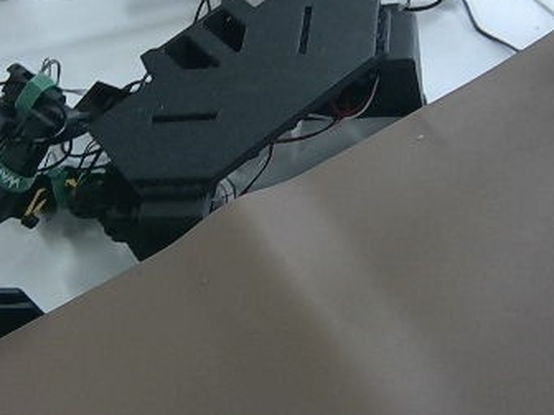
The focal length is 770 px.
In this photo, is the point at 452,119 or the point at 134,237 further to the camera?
the point at 134,237

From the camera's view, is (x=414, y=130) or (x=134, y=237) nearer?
(x=414, y=130)

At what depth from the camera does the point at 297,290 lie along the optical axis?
1.616 ft

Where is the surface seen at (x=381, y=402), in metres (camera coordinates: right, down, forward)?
(0.060, 0.111, 0.445)

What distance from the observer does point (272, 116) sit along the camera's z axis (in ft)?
1.826

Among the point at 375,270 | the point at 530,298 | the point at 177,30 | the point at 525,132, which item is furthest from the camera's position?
the point at 177,30

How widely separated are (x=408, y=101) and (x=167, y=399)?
0.331m

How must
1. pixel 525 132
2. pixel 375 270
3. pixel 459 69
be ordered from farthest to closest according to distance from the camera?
pixel 459 69
pixel 525 132
pixel 375 270

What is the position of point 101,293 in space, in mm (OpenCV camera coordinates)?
(-121, 60, 527)

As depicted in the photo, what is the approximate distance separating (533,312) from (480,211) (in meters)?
0.076

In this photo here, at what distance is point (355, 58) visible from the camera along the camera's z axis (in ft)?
1.876

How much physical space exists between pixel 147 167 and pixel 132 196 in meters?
0.033

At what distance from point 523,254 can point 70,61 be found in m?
0.555

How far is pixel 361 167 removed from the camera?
21.23 inches

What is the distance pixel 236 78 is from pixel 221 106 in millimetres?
29

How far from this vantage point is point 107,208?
0.582 metres

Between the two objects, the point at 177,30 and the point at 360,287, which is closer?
the point at 360,287

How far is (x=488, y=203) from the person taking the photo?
19.84 inches

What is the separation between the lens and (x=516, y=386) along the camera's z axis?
0.435 meters

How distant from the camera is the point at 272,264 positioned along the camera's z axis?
0.505m

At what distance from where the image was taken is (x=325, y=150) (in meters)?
0.682

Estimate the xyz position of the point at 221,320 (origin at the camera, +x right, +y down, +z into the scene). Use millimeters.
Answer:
(-36, 73, 495)

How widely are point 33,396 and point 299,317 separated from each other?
17.9cm
